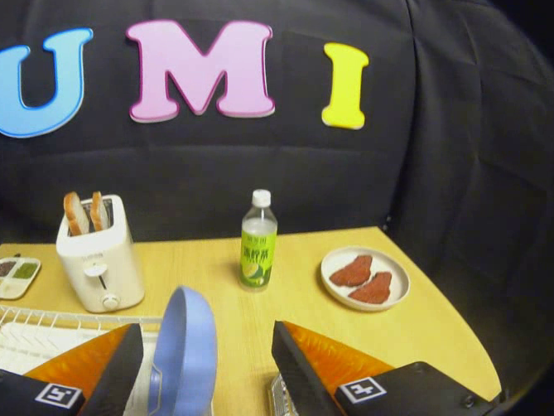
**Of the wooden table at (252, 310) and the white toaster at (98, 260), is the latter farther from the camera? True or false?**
False

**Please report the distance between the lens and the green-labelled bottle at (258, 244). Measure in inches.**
Estimated at 17 inches.

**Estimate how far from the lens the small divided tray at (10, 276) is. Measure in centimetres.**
Approximately 34 centimetres.

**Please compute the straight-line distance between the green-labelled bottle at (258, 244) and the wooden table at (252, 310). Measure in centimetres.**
Looks like 13 centimetres.

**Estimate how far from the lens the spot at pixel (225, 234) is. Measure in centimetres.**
That's 72 centimetres.

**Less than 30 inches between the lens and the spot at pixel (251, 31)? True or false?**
True

